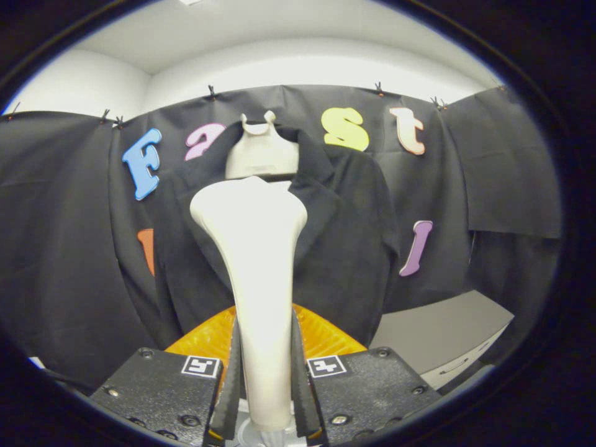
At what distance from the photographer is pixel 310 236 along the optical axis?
0.27 meters

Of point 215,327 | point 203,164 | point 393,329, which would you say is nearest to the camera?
point 215,327

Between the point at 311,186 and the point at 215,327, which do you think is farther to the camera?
the point at 311,186

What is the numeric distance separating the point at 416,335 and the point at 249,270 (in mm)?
530

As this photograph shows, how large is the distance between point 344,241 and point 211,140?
735mm

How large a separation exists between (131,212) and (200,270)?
2.568 ft

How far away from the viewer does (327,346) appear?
8.3cm

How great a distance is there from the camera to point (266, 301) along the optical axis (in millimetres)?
107

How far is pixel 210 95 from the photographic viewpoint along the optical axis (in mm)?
682

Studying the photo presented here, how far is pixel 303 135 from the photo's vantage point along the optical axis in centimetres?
29.5

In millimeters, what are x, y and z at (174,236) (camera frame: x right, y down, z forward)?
(-183, 22, 258)

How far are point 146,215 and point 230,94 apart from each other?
75.1cm

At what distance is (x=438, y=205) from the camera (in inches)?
31.10

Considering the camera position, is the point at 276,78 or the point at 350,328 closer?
the point at 350,328

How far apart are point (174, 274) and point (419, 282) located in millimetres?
1053

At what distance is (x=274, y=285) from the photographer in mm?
113

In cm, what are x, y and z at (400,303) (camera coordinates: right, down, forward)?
(55.7, 47.1, 86.4)

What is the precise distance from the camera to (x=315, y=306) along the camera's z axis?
0.28 metres

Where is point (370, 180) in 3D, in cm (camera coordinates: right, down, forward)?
(12.1, -7.9, 30.9)

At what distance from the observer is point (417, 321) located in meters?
0.43

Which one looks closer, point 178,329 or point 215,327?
point 215,327

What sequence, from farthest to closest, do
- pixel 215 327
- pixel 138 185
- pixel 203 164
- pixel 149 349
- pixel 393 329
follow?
1. pixel 138 185
2. pixel 393 329
3. pixel 203 164
4. pixel 215 327
5. pixel 149 349

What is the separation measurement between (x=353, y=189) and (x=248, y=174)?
0.540ft
